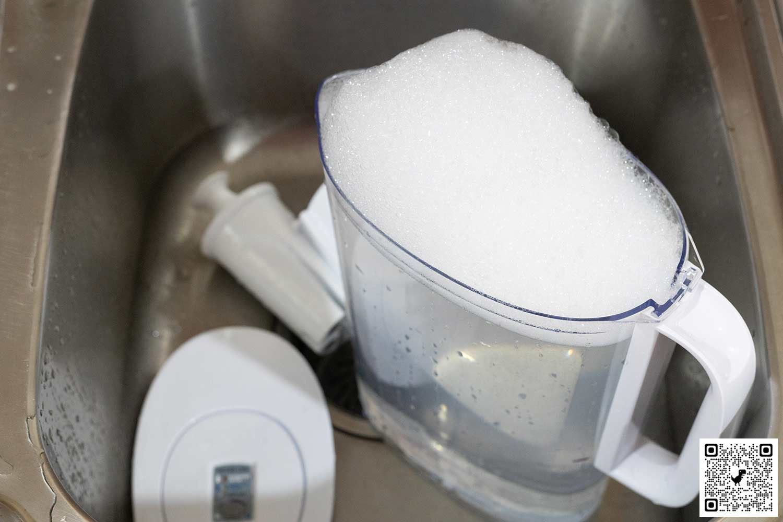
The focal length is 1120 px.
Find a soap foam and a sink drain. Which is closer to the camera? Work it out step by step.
Soap foam: pixel (502, 177), depth ≈ 55.1 cm
Sink drain: pixel (344, 393), depth ≈ 80.7 cm
Compare the depths: 55.1 < 80.7
Answer: soap foam
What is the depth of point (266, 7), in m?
0.826
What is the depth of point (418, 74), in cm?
58.4
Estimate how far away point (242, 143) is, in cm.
90.6
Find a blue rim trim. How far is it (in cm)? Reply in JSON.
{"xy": [500, 301], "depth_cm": 52.7}
